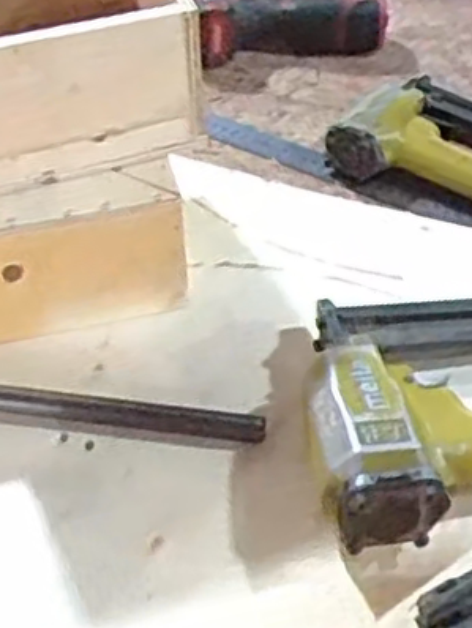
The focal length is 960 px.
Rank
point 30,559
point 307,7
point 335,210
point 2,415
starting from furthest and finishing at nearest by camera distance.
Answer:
point 307,7 > point 335,210 > point 2,415 > point 30,559

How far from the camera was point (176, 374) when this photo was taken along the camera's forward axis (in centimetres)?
58.4

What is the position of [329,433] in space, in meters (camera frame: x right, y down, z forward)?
(0.047, 0.060, 0.490)

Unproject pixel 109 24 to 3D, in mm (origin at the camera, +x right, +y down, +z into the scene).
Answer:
(-68, -155, 504)

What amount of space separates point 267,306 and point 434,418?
15.4 centimetres

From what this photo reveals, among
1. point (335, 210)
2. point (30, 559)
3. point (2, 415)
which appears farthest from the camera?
point (335, 210)

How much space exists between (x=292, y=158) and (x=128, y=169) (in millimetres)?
233

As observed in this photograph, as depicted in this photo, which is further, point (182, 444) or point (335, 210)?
point (335, 210)

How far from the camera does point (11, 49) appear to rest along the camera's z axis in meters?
0.494

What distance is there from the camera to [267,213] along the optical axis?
0.688 metres

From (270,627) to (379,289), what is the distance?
241mm

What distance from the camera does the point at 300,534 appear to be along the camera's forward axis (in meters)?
0.512

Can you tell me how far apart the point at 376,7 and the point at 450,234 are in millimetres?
283

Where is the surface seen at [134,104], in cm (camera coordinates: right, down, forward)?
(-5.8, -12.0, 54.6)

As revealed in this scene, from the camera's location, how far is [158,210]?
0.556m

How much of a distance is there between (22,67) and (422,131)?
0.358 m

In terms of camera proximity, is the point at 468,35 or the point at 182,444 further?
the point at 468,35

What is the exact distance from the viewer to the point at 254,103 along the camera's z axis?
82.3 cm

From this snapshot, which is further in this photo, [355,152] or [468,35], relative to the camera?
[468,35]

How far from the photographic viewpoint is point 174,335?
2.001ft

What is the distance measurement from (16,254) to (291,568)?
231 mm

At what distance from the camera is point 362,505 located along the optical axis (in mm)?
465

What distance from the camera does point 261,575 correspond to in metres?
0.500
